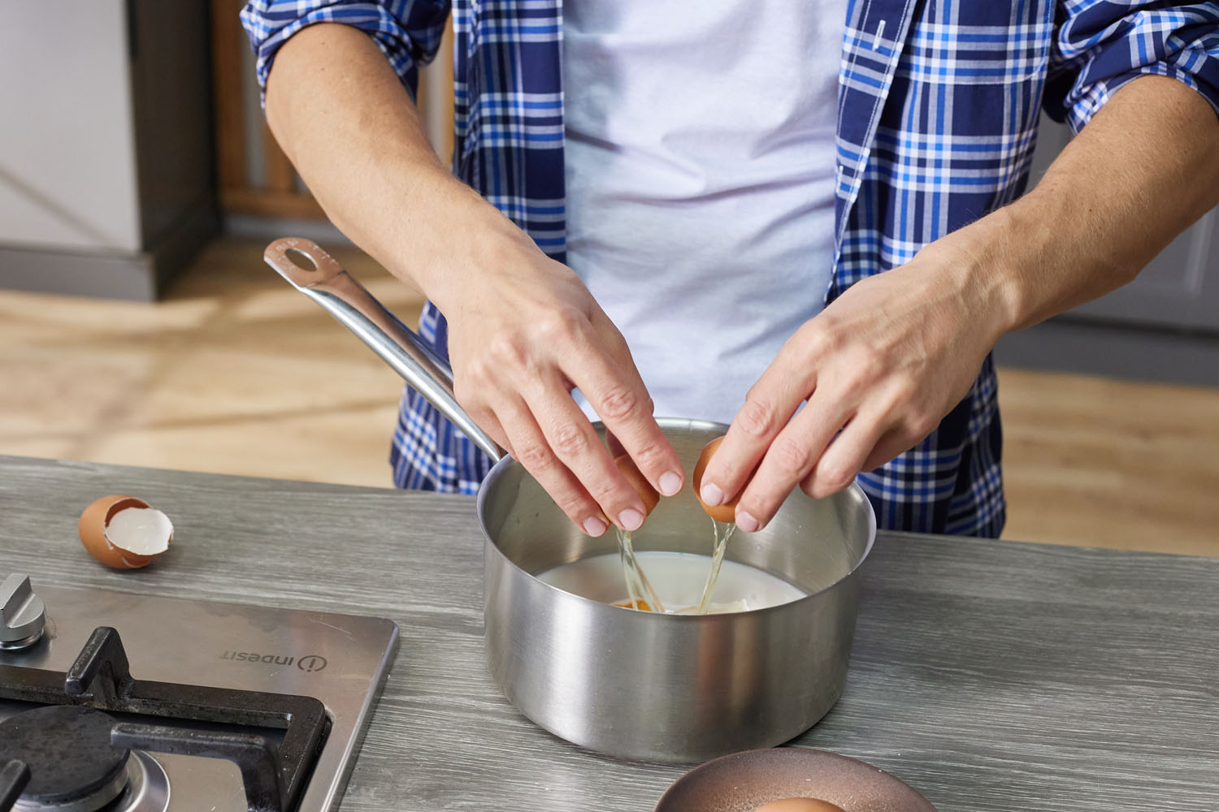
Which is closer to the camera if you compare the brown eggshell located at <99, 532> and the stainless steel saucepan located at <611, 643>?
The stainless steel saucepan
I'm checking: the broken eggshell on counter located at <124, 532> further than 40 centimeters from the camera? (yes/no)
Yes
Work out how far pixel <855, 343> is from the camera's viewpoint.
80.7 centimeters
When you look at this picture and think about how far things are from the camera, which would you say is nearer, pixel <661, 212> or pixel <583, 674>?
Pixel <583, 674>
